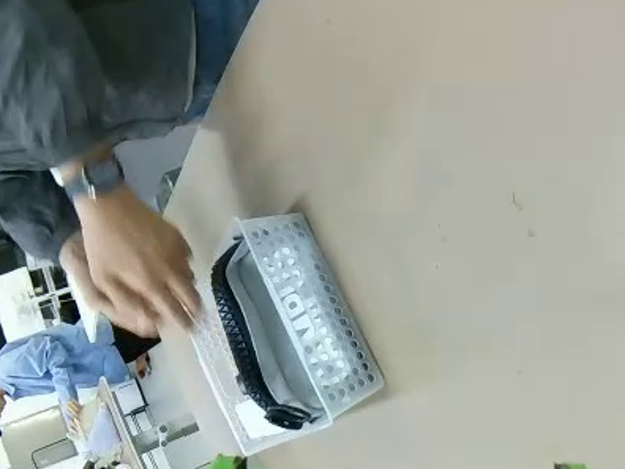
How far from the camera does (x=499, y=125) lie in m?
0.324

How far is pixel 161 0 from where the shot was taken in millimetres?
565

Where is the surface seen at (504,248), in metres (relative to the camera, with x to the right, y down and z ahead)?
(0.119, 0.007, 0.345)

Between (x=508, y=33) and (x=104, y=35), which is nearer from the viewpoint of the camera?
(x=508, y=33)

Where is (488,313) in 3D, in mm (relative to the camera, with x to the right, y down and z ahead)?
(118, 52, 371)

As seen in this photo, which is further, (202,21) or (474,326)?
(202,21)

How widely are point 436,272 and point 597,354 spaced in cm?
13.5

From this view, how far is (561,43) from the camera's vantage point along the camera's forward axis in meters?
0.272

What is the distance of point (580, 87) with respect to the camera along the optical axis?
27.0 centimetres

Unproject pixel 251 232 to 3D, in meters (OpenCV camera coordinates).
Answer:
(-0.050, -0.002, 0.475)

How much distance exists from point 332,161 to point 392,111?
9.1 centimetres

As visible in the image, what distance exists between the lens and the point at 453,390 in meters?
0.422

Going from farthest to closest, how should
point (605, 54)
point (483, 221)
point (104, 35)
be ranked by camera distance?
point (104, 35)
point (483, 221)
point (605, 54)

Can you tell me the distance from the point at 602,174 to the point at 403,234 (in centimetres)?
17.6

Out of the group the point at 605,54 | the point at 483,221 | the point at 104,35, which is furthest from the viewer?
the point at 104,35

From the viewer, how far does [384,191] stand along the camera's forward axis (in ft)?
1.414

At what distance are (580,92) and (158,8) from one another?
453mm

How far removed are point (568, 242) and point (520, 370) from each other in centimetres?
10.3

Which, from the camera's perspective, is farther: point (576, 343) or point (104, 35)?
point (104, 35)

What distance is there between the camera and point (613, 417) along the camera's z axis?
29.8 centimetres

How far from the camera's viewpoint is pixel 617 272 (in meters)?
0.278

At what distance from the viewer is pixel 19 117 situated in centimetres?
47.9

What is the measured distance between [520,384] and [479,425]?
0.215ft
